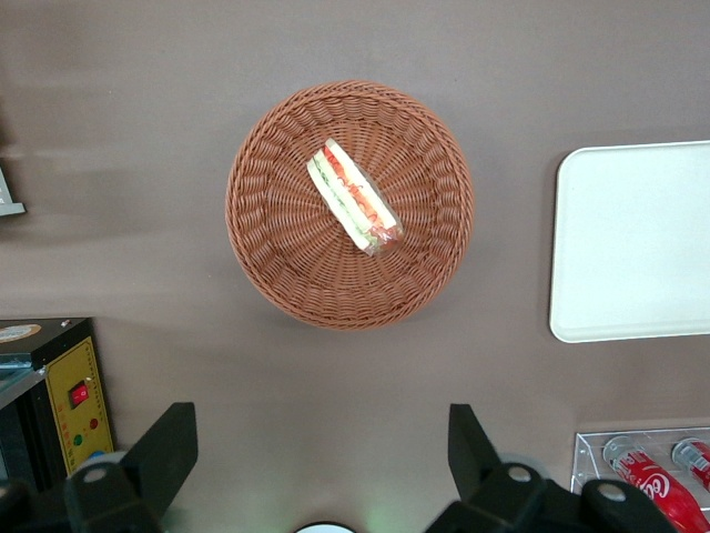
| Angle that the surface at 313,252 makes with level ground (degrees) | 2 |
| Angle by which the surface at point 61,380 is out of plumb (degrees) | 1 |
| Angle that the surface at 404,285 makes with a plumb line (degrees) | 38 |
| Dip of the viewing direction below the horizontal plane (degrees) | 76 |
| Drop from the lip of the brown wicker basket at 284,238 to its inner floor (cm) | 5 |
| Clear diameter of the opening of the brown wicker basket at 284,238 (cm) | 27 |
